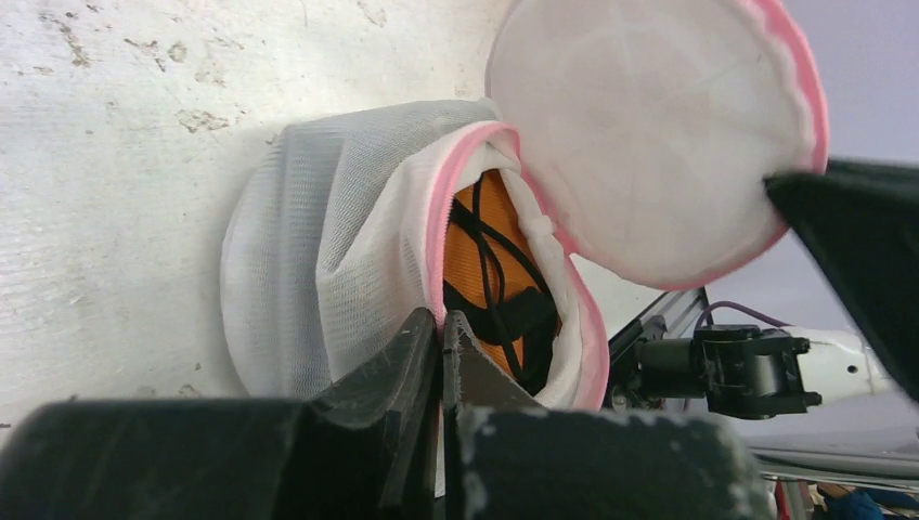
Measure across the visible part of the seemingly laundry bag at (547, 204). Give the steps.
Real size ~ 21.0 cm
Edges: (238, 204), (768, 204)
Size in the image = 768 - 238 = 530 px
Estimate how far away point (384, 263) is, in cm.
15.3
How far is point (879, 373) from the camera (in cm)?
38.1
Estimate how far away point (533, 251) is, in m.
0.213
